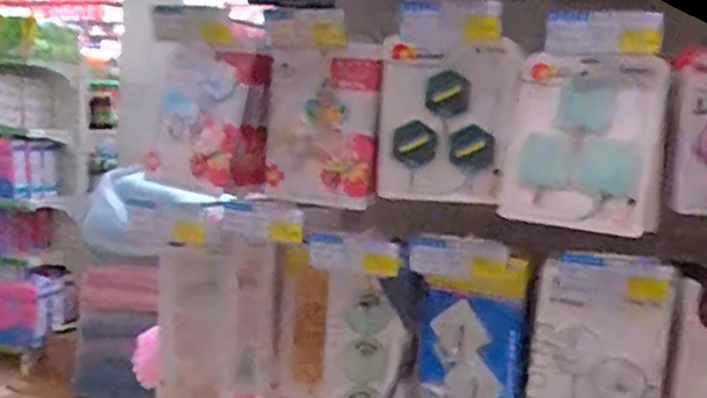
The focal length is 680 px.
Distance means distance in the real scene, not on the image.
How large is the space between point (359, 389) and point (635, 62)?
1.545 ft

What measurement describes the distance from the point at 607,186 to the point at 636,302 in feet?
0.401

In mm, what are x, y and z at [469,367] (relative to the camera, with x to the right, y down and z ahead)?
(131, 189, 767)

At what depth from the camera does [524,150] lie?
0.678 meters

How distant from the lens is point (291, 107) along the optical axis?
0.765m

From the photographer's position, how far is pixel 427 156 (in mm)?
734

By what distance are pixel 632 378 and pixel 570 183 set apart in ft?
0.685

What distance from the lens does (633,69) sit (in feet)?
2.133

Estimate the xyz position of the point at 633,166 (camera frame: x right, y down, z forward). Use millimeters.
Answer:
(267, -31, 648)

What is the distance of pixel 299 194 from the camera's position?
79.0 centimetres

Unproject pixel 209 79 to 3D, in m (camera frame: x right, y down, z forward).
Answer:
(-0.167, -0.138, 0.784)

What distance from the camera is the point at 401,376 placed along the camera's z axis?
2.664ft

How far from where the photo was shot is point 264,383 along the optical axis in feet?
3.111

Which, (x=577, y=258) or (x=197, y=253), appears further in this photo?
(x=197, y=253)

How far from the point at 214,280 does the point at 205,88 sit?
22.5cm

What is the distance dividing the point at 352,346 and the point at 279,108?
0.950ft

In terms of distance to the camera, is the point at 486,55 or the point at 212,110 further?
the point at 212,110

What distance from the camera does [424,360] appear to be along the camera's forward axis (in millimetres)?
787

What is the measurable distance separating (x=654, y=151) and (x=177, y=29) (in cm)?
50.7

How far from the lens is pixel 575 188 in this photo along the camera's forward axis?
0.657 m

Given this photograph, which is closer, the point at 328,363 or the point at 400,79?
the point at 400,79
